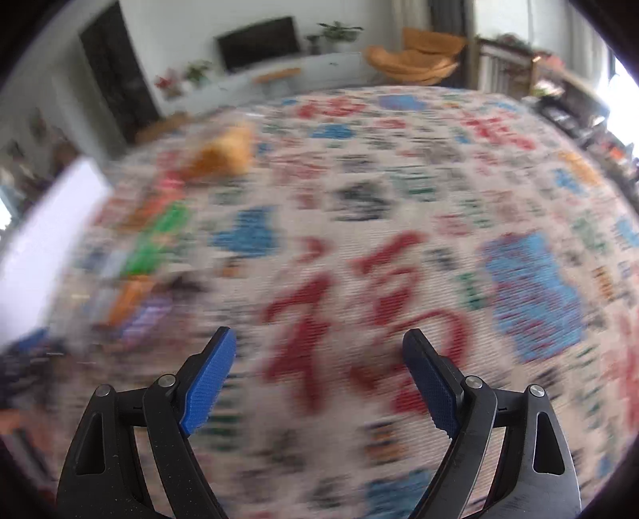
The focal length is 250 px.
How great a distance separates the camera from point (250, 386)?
4.60 inches

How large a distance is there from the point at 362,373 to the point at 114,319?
177 mm

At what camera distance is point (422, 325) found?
0.401 ft

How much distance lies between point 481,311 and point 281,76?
2718 millimetres

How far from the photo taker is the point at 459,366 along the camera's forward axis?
0.343 ft

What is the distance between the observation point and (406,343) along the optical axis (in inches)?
4.14

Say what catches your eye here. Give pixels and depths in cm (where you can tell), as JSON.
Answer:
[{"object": "bread", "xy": [226, 154], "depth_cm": 21.9}, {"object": "white box", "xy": [44, 240]}]

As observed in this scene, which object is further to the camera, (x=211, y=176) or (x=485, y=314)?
(x=211, y=176)

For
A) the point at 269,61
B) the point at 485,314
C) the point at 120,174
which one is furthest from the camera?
the point at 269,61

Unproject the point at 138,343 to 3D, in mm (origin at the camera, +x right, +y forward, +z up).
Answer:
(-130, 140, -58)

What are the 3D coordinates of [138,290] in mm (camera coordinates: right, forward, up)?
(-136, 153, -20)

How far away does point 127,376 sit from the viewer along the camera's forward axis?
125 millimetres

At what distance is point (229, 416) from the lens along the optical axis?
0.352 ft

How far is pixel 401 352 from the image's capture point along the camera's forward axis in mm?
116

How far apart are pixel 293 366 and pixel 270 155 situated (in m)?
0.230

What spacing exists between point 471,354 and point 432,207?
11.3 centimetres

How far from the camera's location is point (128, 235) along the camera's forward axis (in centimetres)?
22.6

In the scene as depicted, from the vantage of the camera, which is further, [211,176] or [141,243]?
[211,176]
